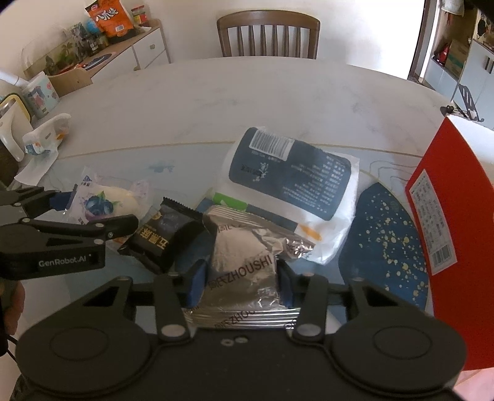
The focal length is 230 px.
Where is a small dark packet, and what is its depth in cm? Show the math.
Location: (172, 229)
Edge pixels: (147, 221), (181, 251)
Size in the image = √((181 − 147)² + (251 − 221)²) = 45 px
Real size ≈ 3.8 cm
Distance = focal length × real size / size in the image = 230 × 3.8 / 45 = 19.4 cm
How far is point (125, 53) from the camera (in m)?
0.612
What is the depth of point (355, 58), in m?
0.864
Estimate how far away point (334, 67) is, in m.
0.386
